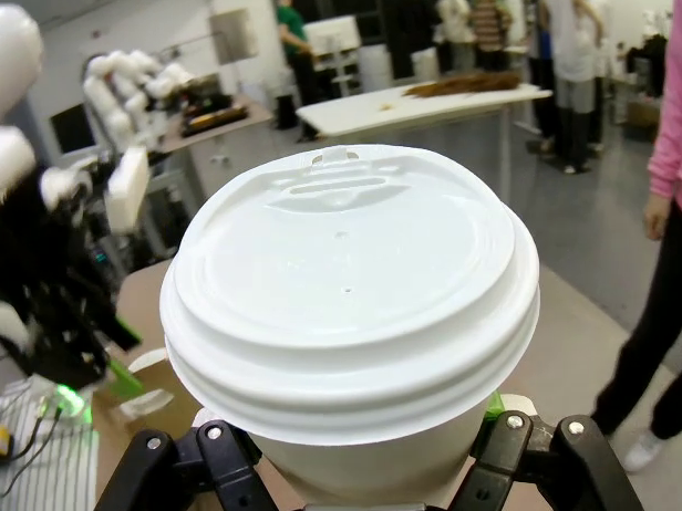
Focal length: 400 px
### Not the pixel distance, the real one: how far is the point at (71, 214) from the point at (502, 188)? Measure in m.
2.68 m

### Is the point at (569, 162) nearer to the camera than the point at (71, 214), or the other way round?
the point at (71, 214)

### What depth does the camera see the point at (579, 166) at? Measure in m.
2.83 m

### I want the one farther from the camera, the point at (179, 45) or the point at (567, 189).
the point at (179, 45)

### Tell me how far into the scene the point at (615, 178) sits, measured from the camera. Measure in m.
2.63 m

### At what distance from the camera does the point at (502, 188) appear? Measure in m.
2.54 m

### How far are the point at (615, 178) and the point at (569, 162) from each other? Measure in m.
0.41 m

